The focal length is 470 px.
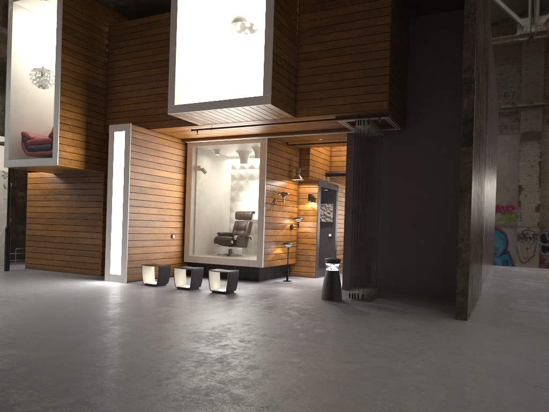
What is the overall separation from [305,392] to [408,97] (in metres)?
6.78

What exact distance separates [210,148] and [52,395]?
26.9 ft

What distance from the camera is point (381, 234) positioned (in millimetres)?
8886

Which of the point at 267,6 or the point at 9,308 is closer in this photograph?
the point at 9,308

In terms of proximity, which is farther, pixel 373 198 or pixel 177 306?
pixel 373 198

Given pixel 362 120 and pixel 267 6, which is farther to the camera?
pixel 362 120

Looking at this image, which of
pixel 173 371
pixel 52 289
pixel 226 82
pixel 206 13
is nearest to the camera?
pixel 173 371

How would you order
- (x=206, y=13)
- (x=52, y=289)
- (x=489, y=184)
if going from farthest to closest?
(x=489, y=184)
(x=206, y=13)
(x=52, y=289)

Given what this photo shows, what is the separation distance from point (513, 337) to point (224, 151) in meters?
7.63

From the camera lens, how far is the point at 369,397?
131 inches

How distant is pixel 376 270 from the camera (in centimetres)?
856

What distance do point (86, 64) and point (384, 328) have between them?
311 inches

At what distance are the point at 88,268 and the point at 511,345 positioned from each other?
8.42m

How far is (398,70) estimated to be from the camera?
8.02 metres

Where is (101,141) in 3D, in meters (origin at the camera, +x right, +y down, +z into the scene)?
(-3.66, -1.87, 10.04)

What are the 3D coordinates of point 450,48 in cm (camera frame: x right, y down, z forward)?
(310, -320, 837)

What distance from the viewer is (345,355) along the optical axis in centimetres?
440

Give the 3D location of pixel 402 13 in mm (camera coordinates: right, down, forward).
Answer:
(2194, -3714, 8147)

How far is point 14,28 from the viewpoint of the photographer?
32.0 ft

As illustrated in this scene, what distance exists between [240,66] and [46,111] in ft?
14.8

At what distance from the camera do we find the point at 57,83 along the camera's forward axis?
29.9 ft

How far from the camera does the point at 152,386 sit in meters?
3.41

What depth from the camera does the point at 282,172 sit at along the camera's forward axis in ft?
34.6
